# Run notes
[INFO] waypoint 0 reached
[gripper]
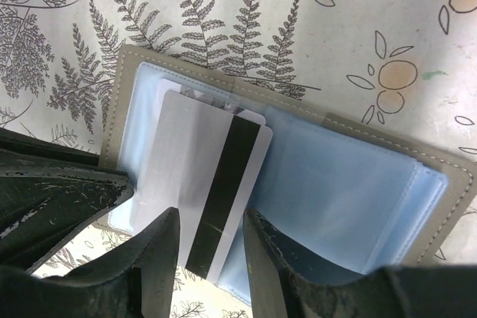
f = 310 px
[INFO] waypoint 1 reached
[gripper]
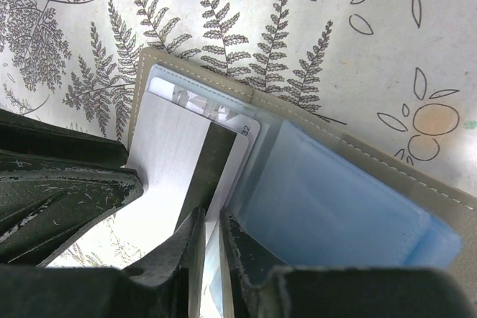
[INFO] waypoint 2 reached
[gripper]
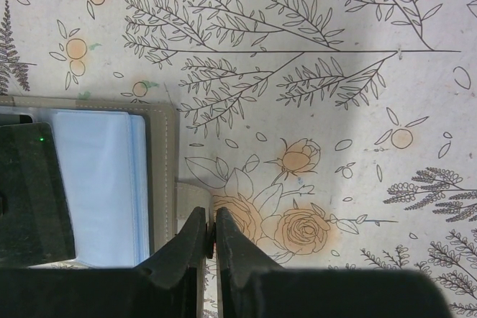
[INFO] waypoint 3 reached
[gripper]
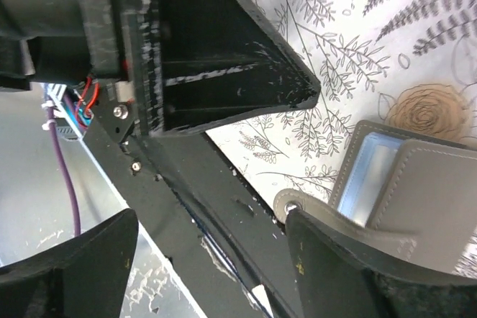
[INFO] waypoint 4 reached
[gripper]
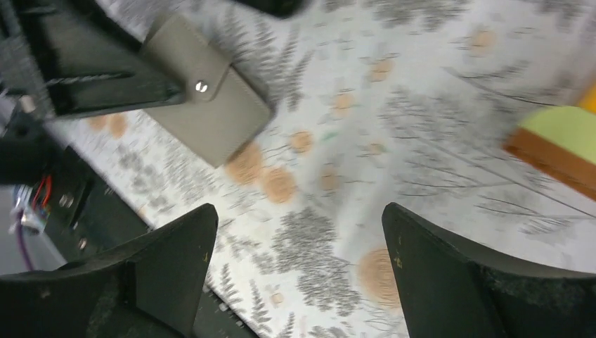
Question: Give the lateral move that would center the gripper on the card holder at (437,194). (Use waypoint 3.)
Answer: Roughly 0.107 metres right for the card holder at (437,194).

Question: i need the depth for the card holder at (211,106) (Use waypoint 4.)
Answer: Roughly 0.233 metres.

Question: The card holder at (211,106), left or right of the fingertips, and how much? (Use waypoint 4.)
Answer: My estimate is 0.068 metres left.

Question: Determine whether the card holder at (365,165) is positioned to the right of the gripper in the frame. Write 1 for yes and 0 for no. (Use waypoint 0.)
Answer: 1

